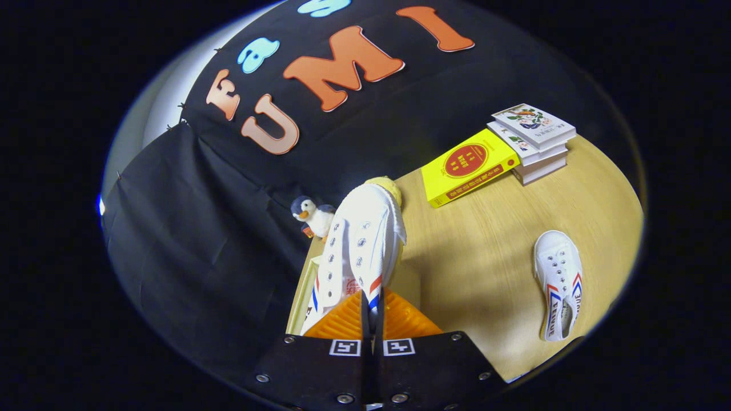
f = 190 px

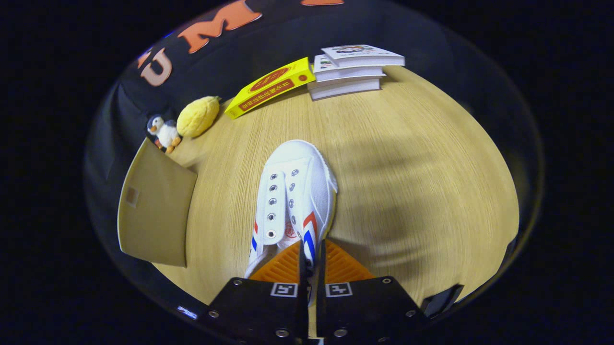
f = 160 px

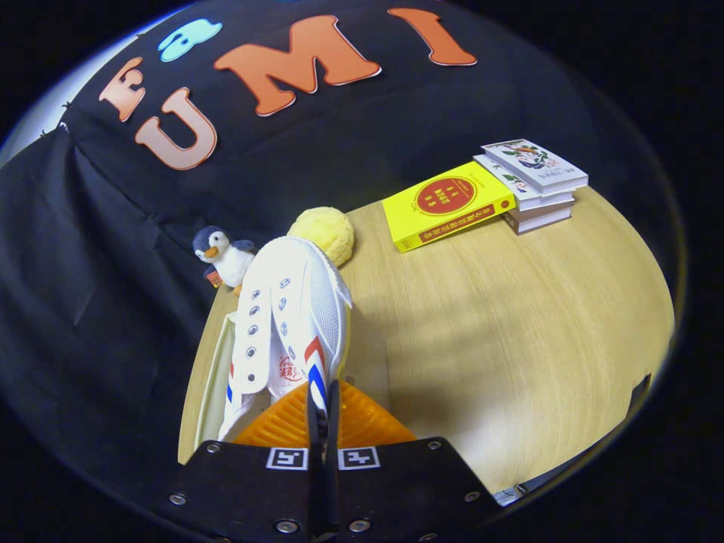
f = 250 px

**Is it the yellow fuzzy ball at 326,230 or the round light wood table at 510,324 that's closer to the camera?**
round light wood table

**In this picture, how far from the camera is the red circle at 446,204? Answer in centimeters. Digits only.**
46.5

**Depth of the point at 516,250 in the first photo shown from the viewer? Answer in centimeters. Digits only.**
26.8

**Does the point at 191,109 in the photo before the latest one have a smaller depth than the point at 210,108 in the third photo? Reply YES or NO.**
YES

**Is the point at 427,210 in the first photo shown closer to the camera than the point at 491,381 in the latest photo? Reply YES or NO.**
NO

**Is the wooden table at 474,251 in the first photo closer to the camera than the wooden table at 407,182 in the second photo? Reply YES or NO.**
NO

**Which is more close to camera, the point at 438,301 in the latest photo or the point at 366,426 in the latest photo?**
point at 366,426 in the latest photo

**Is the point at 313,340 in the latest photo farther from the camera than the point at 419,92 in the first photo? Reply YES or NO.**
NO

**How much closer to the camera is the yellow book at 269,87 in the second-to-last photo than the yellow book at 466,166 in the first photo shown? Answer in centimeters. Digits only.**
12.3

